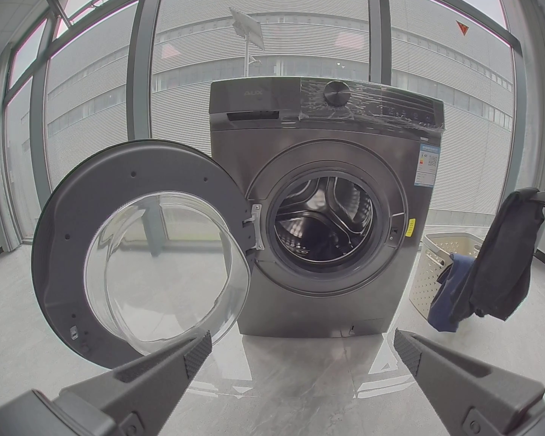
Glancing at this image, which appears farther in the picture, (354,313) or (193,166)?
(354,313)

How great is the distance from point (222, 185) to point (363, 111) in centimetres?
34.5

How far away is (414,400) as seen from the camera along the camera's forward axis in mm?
351

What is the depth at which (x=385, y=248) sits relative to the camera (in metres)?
0.501

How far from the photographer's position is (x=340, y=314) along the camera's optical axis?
59.7 centimetres

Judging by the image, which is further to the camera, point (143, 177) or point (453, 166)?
point (453, 166)

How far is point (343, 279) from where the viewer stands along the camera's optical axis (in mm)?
550

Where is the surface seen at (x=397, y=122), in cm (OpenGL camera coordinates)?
(28.2, 23.2, -37.8)

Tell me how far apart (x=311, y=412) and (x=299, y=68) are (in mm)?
1563

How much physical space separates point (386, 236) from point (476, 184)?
147.4 centimetres

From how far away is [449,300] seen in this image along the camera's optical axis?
49.7 cm

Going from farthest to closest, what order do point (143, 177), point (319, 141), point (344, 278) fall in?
point (344, 278), point (319, 141), point (143, 177)

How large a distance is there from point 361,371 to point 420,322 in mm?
390

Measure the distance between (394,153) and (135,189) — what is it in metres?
0.531

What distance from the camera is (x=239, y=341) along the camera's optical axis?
669mm

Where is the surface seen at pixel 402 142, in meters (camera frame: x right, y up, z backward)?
(0.307, 0.192, -0.398)

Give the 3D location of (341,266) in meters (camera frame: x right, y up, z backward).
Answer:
(0.210, -0.147, -0.564)

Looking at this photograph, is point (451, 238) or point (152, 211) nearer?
point (152, 211)

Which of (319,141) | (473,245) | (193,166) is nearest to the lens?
(193,166)

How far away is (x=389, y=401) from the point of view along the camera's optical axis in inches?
14.80

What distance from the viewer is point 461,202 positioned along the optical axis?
3.729 feet

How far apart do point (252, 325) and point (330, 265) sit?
36.4 cm

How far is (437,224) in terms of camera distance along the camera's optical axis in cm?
122.4
